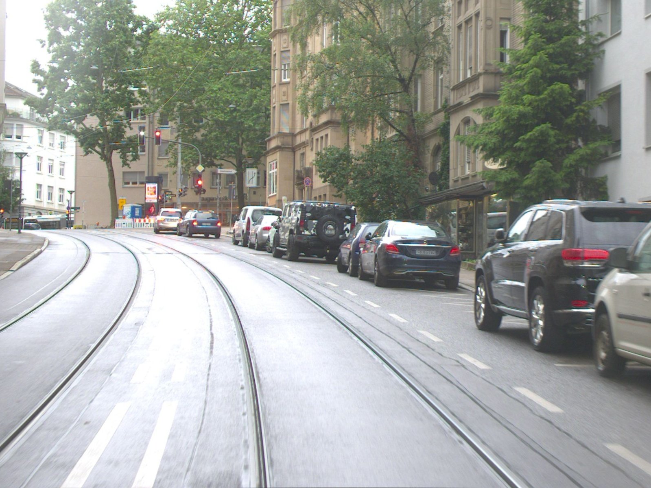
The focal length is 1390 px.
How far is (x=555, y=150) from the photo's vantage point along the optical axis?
36680 mm

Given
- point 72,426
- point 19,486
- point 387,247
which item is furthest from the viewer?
point 387,247

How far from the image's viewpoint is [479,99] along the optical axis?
4858cm

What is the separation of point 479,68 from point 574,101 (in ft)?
41.0

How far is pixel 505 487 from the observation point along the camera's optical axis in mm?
8127

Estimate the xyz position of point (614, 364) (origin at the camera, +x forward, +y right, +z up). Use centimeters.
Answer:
(1369, 285, -118)

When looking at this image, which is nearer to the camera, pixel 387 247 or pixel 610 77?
pixel 387 247

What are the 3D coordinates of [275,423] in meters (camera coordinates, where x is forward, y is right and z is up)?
(10.54, -0.38, -1.35)

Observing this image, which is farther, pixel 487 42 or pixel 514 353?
pixel 487 42

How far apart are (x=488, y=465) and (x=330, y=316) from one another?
39.6 feet

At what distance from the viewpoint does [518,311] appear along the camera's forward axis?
1776 cm

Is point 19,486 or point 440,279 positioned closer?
point 19,486

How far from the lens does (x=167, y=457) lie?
9.16 m

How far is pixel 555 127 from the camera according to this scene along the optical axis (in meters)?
36.1

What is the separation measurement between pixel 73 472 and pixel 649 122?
1112 inches

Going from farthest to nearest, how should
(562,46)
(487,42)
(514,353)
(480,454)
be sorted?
(487,42) → (562,46) → (514,353) → (480,454)

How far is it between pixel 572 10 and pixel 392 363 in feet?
83.0

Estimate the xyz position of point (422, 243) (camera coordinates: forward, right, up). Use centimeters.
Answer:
(2909, 202, 1)

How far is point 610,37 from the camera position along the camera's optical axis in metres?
37.5

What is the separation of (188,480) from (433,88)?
51.9 metres

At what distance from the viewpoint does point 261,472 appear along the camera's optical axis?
28.0 feet

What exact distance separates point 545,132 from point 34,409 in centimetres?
2640

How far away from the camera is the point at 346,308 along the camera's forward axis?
2289 cm
